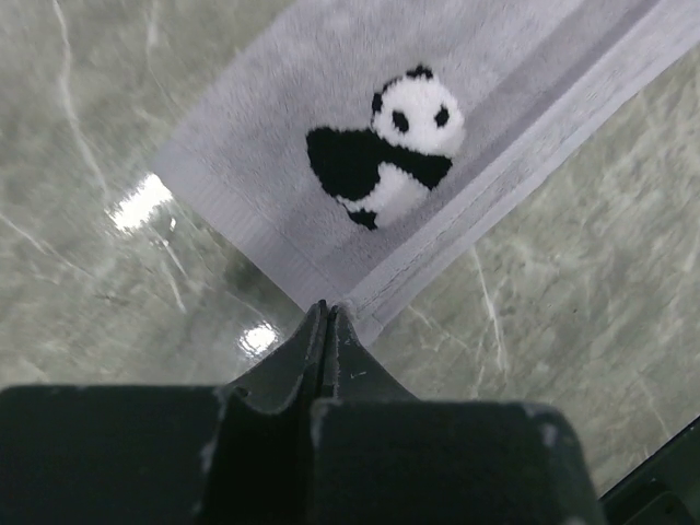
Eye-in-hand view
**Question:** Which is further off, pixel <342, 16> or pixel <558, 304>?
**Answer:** pixel <558, 304>

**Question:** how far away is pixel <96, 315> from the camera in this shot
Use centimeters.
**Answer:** 18.0 centimetres

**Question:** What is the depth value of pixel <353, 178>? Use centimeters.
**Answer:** 18.6 centimetres

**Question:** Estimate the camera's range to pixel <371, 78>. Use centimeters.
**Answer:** 17.7 centimetres

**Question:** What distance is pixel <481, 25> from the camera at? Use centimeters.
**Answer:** 18.0 centimetres

